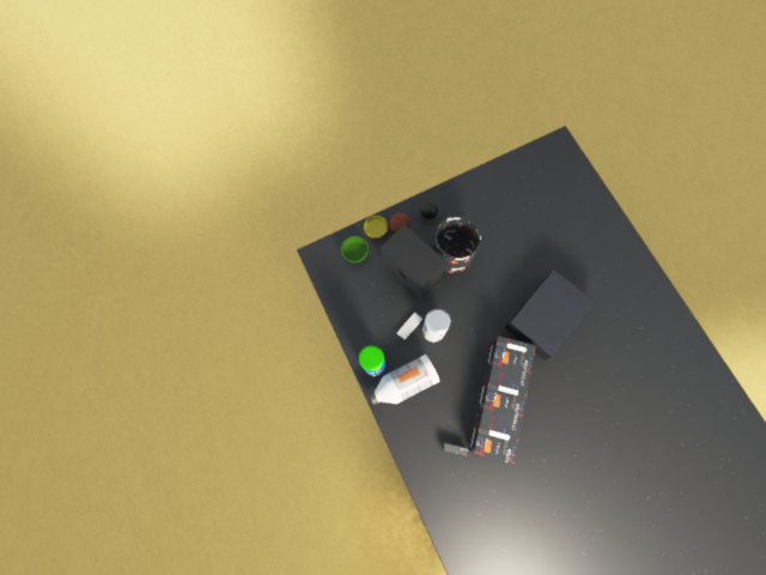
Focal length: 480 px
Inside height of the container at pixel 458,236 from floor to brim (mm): 106
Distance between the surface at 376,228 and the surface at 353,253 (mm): 88
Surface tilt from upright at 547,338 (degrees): 90
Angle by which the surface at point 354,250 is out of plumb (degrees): 89
